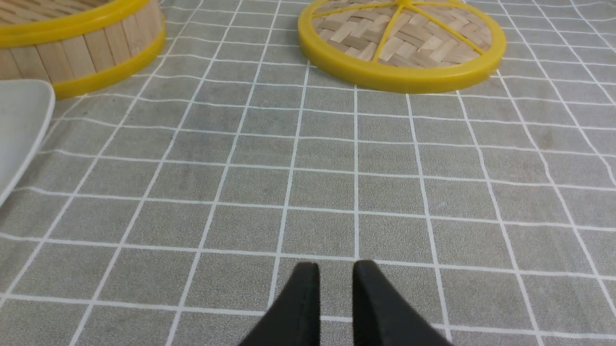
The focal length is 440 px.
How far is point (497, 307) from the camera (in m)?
0.25
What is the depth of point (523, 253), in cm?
27.8
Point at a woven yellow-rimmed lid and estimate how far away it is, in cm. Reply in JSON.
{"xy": [403, 46], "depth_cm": 43.3}
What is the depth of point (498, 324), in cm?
24.1
